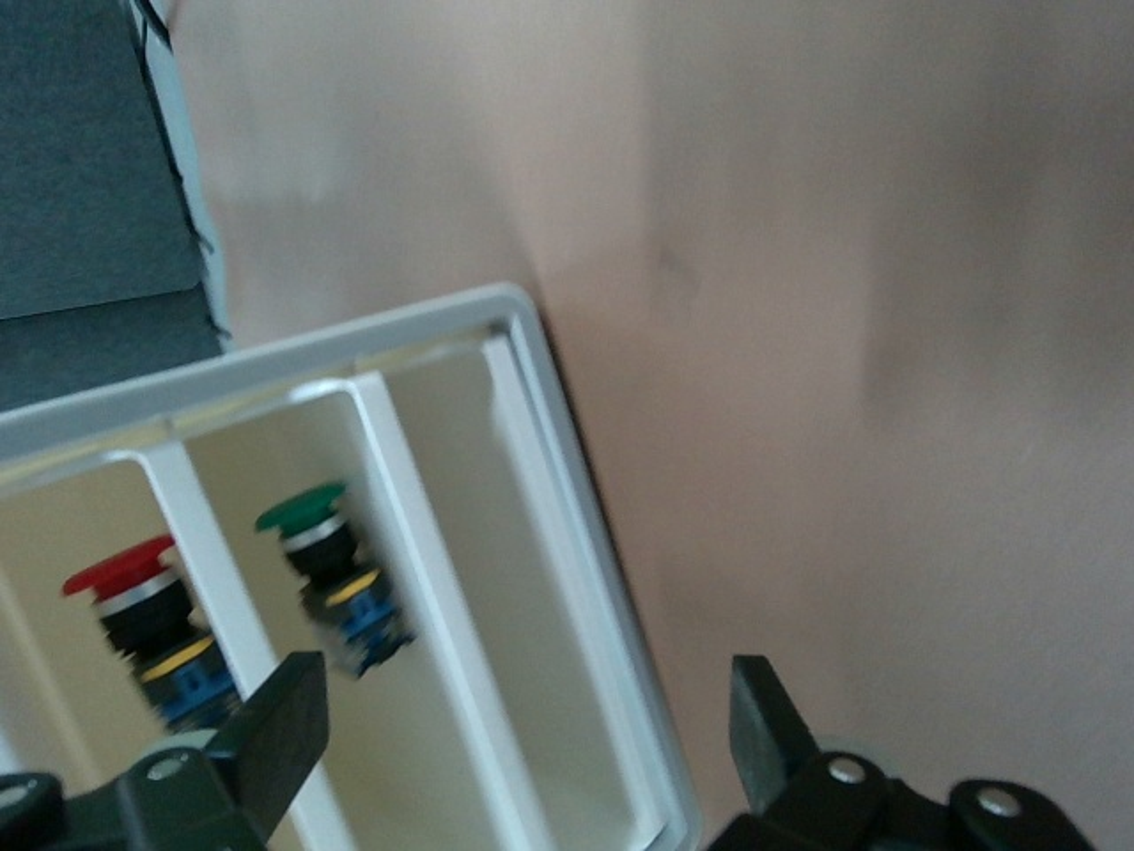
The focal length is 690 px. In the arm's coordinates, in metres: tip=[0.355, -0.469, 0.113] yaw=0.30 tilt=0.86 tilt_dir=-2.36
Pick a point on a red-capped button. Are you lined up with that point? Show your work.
Red-capped button: at (124, 571)
Where the gripper would land, going straight down: (788, 504)
Error right in the image: about -0.158 m
Error up in the image: about -0.018 m
Image right, in the arm's axes = (cos(yaw), sin(yaw)) = (cos(0.30), sin(0.30)) = (0.955, 0.296)
Image up, in the arm's axes = (-sin(yaw), cos(yaw)) = (-0.296, 0.955)
Move = error right * image right + error up * image up = -0.158 * (0.955, 0.296) + (-0.018) * (-0.296, 0.955) = (-0.146, -0.064) m
Goal = tip + move = (0.355, -0.469) + (-0.146, -0.064) = (0.209, -0.533) m
Length of the move = sqrt((-0.146)^2 + (-0.064)^2) = 0.159 m
Lined up (within 0.02 m)? 0.159 >= 0.02, so no
